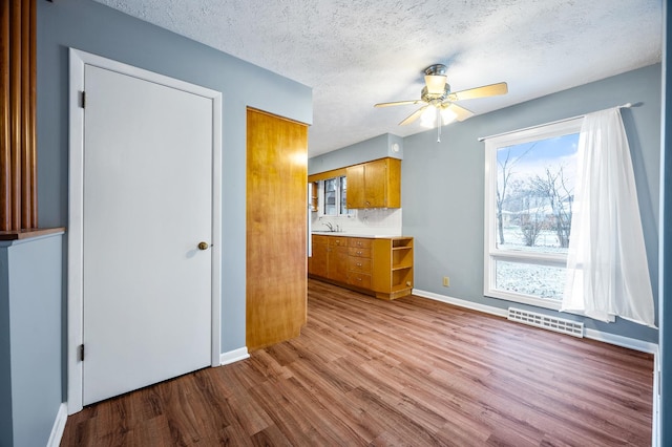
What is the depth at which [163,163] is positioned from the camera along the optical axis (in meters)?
1.89

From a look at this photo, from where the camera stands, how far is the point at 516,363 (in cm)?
222

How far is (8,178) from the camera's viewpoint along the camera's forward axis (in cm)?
117

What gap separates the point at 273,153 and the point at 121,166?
3.65 feet

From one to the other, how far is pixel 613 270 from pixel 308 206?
2838mm

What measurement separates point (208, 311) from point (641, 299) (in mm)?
3559

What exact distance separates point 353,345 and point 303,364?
1.74 feet

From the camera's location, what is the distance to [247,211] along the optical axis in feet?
7.66

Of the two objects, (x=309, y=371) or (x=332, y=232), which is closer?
(x=309, y=371)

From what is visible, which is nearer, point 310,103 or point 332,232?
point 310,103

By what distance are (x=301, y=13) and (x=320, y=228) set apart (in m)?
4.68

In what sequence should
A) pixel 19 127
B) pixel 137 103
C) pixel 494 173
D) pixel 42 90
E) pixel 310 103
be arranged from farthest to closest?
pixel 494 173 > pixel 310 103 > pixel 137 103 > pixel 42 90 > pixel 19 127

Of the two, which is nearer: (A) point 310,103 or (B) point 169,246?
(B) point 169,246

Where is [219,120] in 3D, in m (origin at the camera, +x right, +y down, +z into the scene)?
(-0.89, -0.79, 2.12)

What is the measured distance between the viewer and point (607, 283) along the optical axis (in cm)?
249

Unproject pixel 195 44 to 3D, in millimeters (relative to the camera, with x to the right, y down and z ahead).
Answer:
(-1037, -1325, 2053)

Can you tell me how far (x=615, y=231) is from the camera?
2.47m

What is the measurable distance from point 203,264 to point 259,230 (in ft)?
1.76

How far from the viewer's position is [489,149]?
3.45m

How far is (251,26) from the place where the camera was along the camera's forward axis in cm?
191

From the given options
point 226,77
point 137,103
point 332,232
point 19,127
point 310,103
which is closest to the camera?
point 19,127

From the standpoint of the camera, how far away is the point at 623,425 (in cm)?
155

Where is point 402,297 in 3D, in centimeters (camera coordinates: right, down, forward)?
(100, 111, 416)
